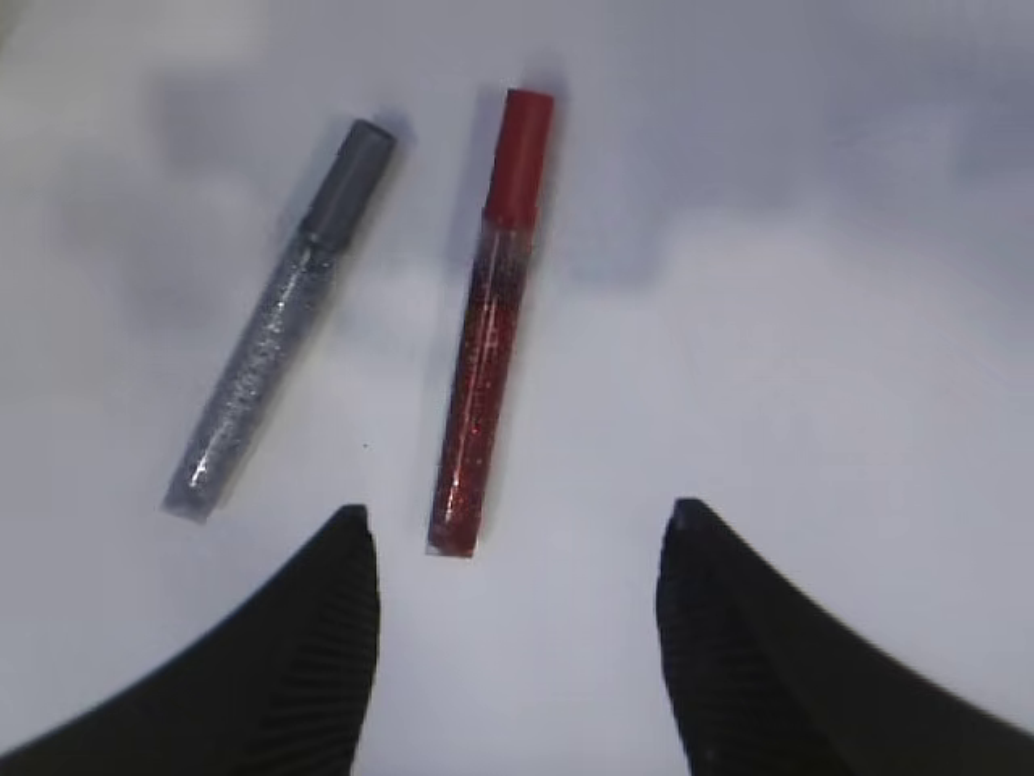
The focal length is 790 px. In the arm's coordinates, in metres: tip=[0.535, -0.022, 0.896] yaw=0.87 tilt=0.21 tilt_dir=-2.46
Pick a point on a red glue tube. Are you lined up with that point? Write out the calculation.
Red glue tube: pixel (488, 324)
Spot straight below the gripper: (584, 315)
Offset right in the picture ≈ -0.024 m
Offset up in the picture ≈ -0.001 m
Picture right, in the arm's axes = (cos(yaw), sin(yaw)) = (cos(0.87), sin(0.87)) = (0.645, 0.764)
Picture up, in the arm's axes = (-sin(yaw), cos(yaw)) = (-0.764, 0.645)
Move = offset right × picture right + offset up × picture up = -0.024 × (0.645, 0.764) + (-0.001) × (-0.764, 0.645) = (-0.015, -0.019) m
Target = tip + move = (0.535, -0.022) + (-0.015, -0.019) = (0.520, -0.041) m
Distance to move = √((-0.015)² + (-0.019)²) = 0.024 m
Lined up (within 0.02 m)? 0.024 ≥ 0.02, so no
